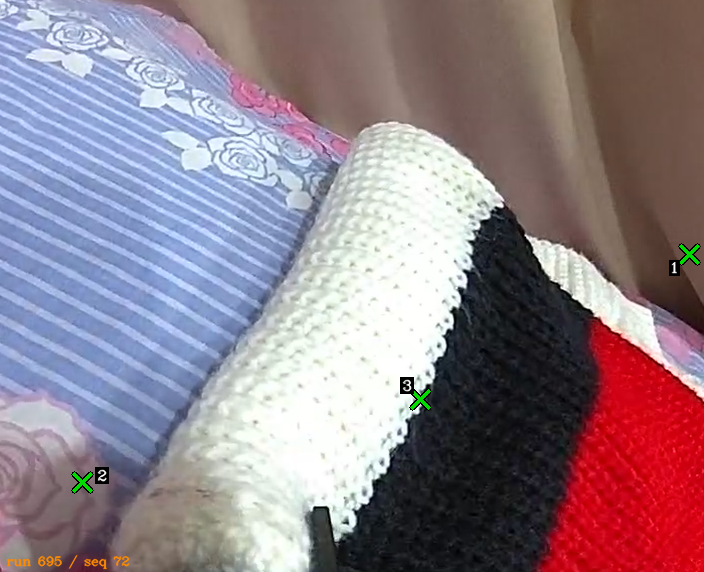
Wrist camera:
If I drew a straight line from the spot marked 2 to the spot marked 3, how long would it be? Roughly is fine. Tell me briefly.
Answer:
Measured in 3D, the distance from the spot marked 2 to the spot marked 3 is 83 millimeters.
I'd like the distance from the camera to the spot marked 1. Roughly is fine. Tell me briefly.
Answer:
The camera sees the spot marked 1 at a depth of 314 millimeters.
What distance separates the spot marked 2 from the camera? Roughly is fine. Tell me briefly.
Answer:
Looking through the camera, the spot marked 2 is about 130 millimeters away.
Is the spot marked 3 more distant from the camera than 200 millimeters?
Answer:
no
